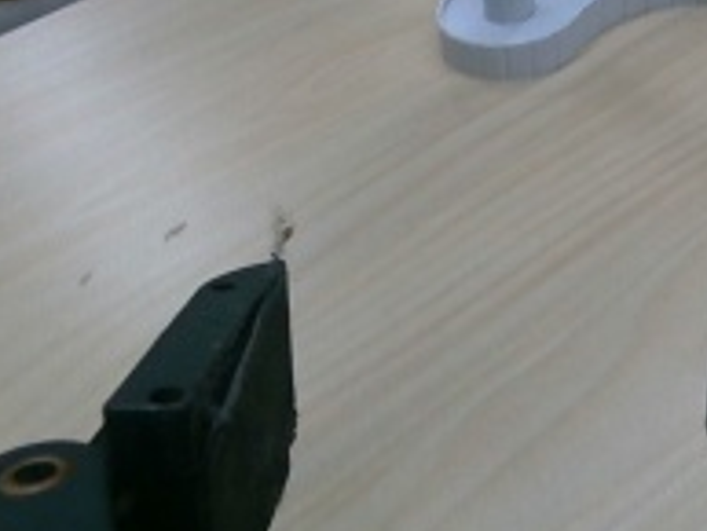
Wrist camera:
Say which is more distant from the camera: point (606, 126) or point (448, 12).
Options: point (448, 12) | point (606, 126)
point (448, 12)
Say which is more distant from the camera: point (522, 386) or point (401, 104).
Options: point (522, 386) | point (401, 104)
point (401, 104)
what's the real distance point (668, 320) to point (522, 386)
Options: 9.9 cm | 2.1 cm | 0.9 cm | 4.5 cm
4.5 cm
What's the distance from my viewpoint to point (532, 338)?
Options: 4.6 cm | 21.9 cm | 7.8 cm | 13.0 cm
21.9 cm
